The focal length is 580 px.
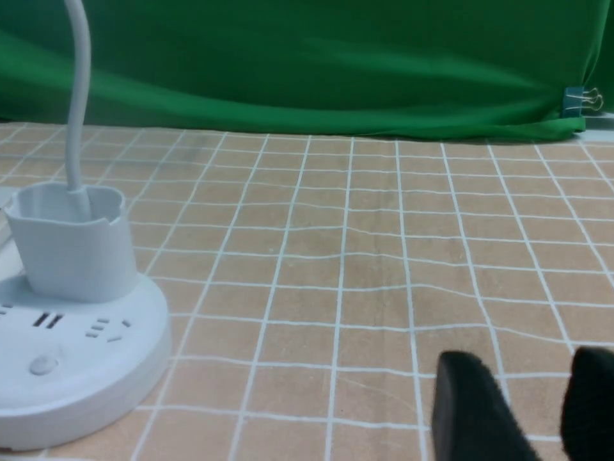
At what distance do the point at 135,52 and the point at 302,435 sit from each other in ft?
1.59

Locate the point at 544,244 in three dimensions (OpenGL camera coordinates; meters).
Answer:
(0.190, -0.011, -0.464)

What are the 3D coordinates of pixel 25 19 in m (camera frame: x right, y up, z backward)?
(-0.302, 0.226, -0.632)

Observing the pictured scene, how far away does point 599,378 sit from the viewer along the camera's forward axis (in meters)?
0.10

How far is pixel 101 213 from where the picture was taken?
342mm

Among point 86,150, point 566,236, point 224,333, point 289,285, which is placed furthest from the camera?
point 86,150

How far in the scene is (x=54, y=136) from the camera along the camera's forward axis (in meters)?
0.66

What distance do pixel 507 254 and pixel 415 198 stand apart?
10.8cm

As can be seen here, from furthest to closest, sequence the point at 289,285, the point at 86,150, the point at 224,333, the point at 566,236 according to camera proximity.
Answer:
1. the point at 86,150
2. the point at 566,236
3. the point at 289,285
4. the point at 224,333

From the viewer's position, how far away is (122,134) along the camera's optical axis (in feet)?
2.16

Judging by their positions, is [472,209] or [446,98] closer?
[472,209]

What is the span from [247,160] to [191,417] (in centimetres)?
33.2

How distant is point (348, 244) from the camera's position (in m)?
0.46

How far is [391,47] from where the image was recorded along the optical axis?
2.004 ft

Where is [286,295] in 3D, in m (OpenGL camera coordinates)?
(-0.014, -0.046, -0.407)

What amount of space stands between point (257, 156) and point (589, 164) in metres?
0.34

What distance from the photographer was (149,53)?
2.089ft

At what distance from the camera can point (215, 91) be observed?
653mm

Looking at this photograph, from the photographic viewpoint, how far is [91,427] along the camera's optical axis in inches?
11.96

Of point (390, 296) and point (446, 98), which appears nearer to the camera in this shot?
point (390, 296)

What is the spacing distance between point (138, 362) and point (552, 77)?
1.681ft

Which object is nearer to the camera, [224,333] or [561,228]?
[224,333]

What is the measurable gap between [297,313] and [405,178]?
0.749ft
